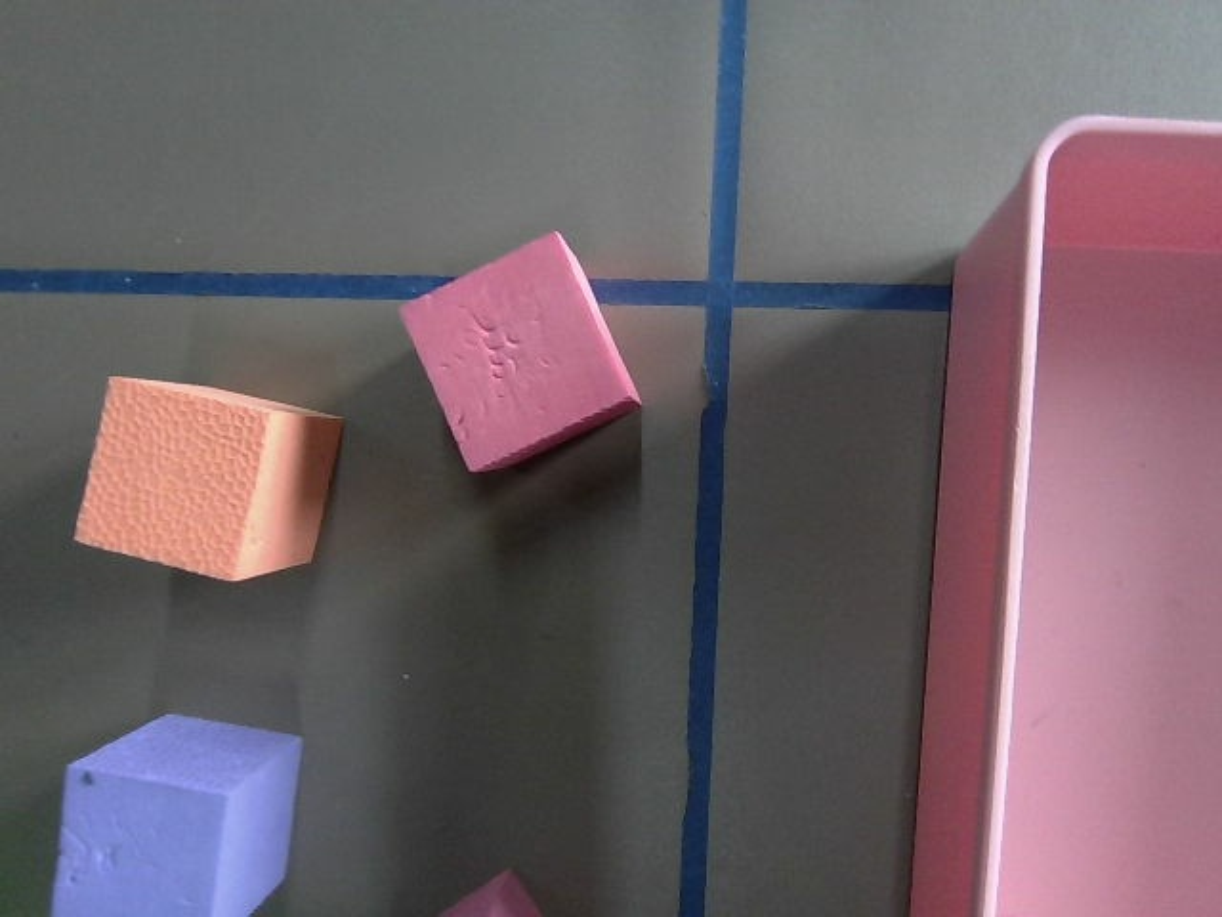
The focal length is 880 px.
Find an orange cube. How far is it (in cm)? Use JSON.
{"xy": [207, 476], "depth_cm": 30.2}
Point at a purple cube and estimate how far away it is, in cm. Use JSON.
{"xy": [172, 820], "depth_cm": 30.8}
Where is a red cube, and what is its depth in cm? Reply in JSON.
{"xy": [520, 354], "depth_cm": 29.4}
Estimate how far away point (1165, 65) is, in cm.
32.8
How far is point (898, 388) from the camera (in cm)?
33.9
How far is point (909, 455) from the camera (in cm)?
33.9
